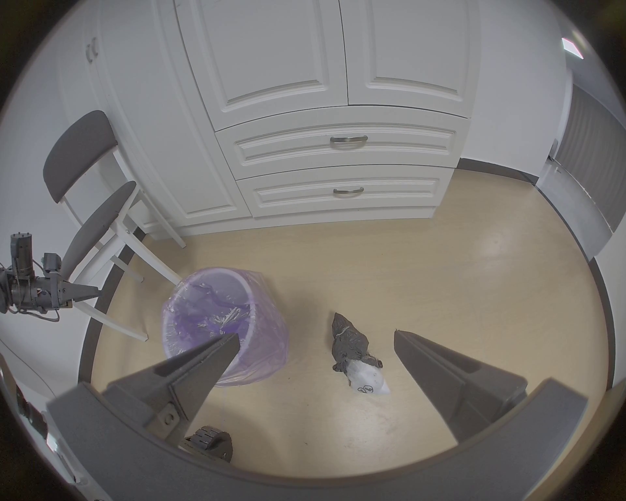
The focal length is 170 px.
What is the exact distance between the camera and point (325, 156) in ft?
1.586

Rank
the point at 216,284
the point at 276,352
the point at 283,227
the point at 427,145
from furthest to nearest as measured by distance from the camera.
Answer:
the point at 283,227
the point at 427,145
the point at 216,284
the point at 276,352

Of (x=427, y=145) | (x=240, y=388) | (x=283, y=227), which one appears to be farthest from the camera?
(x=283, y=227)

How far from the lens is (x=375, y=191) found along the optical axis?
57.7cm

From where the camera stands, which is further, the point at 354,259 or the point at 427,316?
the point at 354,259

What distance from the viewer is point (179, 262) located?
70.9cm

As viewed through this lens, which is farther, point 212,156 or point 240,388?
point 212,156

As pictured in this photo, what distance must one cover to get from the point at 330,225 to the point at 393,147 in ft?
1.274

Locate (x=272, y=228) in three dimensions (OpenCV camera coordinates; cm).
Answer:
(-18.4, -10.3, 75.8)

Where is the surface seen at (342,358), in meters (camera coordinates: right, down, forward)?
(0.065, 0.233, 0.329)

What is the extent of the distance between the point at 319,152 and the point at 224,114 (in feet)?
1.010

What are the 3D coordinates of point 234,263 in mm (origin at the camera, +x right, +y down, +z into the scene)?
(-325, 49, 661)

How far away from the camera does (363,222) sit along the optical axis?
707mm

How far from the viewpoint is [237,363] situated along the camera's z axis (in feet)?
0.745

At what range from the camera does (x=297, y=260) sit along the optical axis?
24.81 inches

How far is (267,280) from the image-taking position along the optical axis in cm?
59.4

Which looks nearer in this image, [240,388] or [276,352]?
[276,352]

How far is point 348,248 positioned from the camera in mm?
635

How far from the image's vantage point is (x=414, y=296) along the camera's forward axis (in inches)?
19.12

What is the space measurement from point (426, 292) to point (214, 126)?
0.848 m

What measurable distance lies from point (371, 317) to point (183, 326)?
49.3 centimetres

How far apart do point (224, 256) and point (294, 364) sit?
0.522 meters

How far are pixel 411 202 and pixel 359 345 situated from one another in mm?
561
